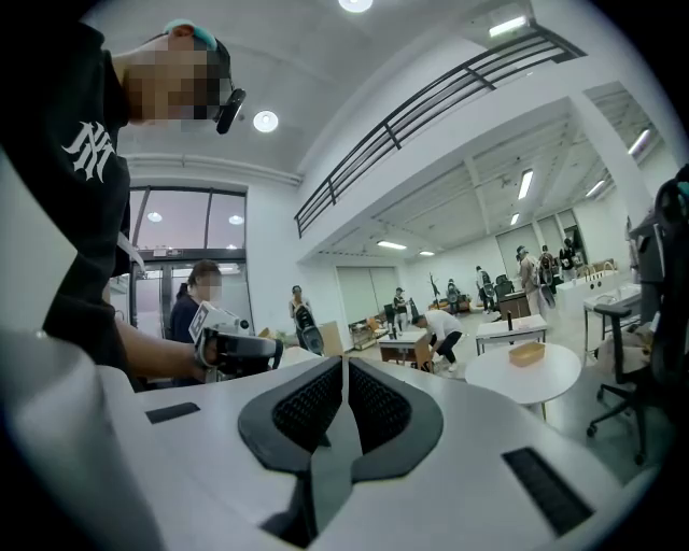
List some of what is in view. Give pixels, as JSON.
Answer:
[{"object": "container", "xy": [528, 354]}]

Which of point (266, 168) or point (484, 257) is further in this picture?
point (484, 257)

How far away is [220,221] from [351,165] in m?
3.199

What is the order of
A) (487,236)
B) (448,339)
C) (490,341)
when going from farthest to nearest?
(487,236) > (448,339) > (490,341)

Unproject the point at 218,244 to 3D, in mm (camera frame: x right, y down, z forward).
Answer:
(-2861, -740, 3064)

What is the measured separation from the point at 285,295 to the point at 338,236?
1838mm

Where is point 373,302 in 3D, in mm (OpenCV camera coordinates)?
(960, 888, 5635)

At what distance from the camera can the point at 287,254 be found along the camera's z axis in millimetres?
3876

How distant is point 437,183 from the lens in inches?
86.45

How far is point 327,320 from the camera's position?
13.637ft

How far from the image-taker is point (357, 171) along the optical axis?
253.5 centimetres

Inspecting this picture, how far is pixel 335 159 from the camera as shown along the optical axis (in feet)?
10.009

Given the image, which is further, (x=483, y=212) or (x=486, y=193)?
(x=483, y=212)

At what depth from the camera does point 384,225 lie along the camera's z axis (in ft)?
11.084

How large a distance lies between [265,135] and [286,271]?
3.442 meters

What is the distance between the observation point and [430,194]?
8.189ft

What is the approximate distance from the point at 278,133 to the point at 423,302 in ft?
24.360

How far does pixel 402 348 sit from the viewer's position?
1.935 m
